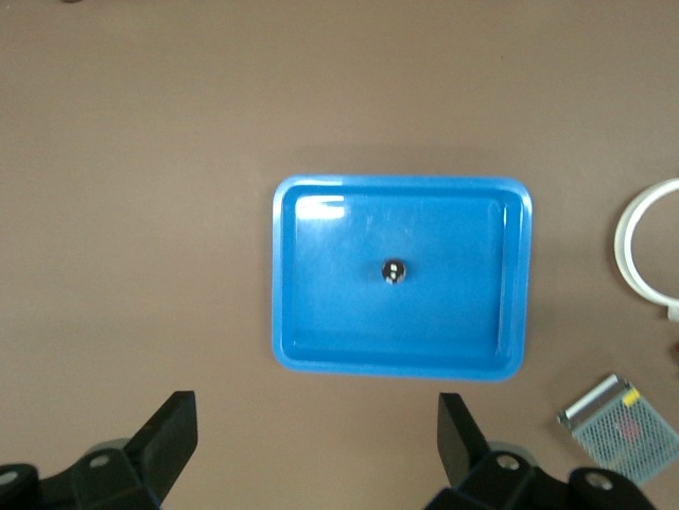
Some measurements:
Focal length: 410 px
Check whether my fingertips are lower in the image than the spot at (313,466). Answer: no
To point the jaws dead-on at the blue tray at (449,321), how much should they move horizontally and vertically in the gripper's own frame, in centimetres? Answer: 15.7 cm right; 5.9 cm down
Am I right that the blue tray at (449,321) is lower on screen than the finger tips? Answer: no
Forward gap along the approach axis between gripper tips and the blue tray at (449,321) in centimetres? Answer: 40.3 cm
